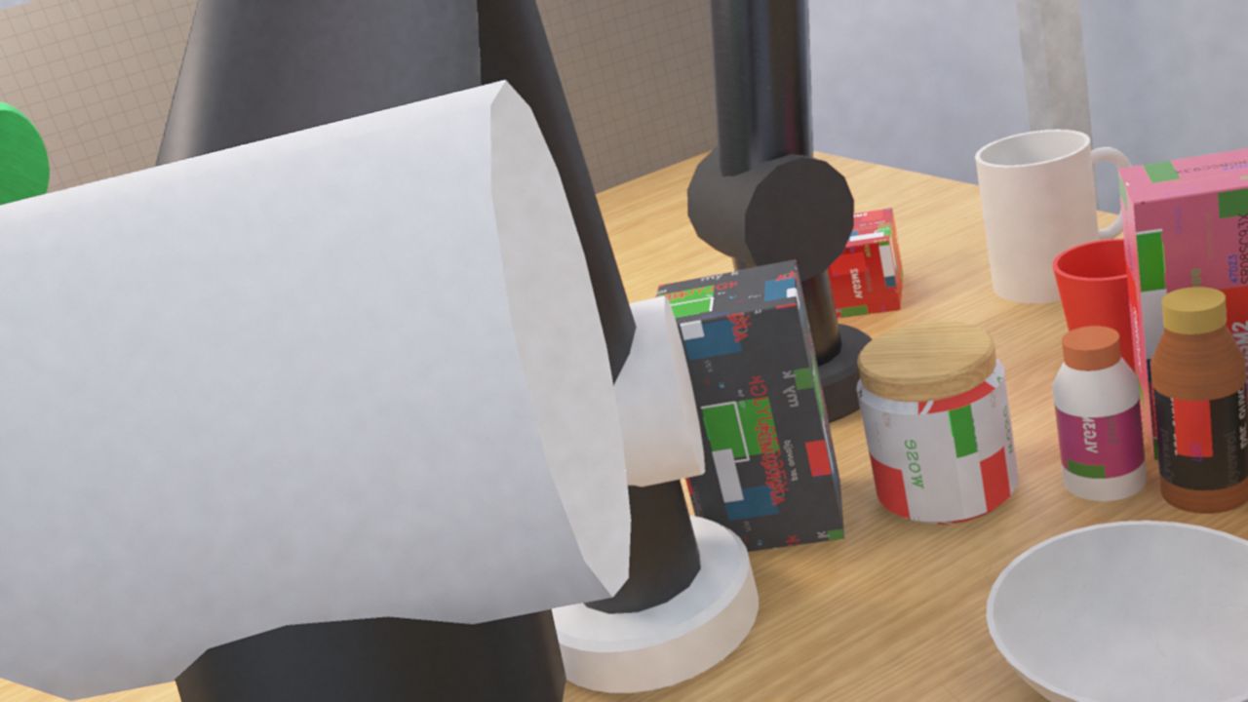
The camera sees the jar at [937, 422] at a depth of 26 in.
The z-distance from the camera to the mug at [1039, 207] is 36 in.
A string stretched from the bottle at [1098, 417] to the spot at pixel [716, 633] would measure 10 in.
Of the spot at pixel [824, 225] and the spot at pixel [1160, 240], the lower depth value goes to the spot at pixel [1160, 240].
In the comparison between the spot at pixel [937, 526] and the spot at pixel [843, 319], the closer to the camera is the spot at pixel [937, 526].
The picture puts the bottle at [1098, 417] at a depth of 26 in.
